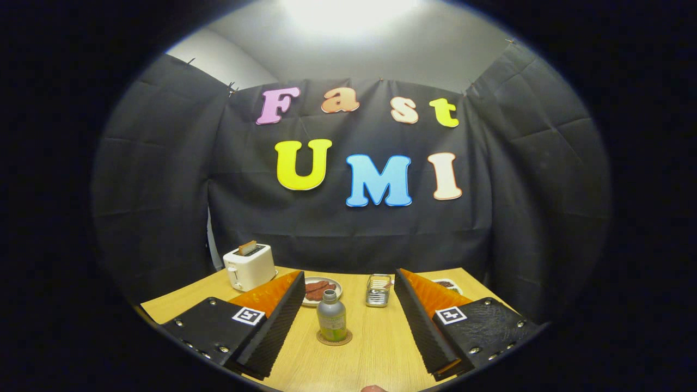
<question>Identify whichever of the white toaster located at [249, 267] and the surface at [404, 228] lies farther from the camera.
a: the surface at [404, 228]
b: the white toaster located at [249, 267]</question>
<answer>a</answer>
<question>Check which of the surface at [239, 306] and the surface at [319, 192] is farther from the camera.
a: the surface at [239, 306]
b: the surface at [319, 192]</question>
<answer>b</answer>
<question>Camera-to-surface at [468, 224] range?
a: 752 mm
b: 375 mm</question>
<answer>a</answer>
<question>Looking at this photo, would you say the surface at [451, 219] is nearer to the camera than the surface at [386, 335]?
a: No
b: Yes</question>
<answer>a</answer>
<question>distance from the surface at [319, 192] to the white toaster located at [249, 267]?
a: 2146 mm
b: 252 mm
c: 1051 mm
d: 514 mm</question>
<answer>d</answer>
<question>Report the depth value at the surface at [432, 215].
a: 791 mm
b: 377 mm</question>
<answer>a</answer>
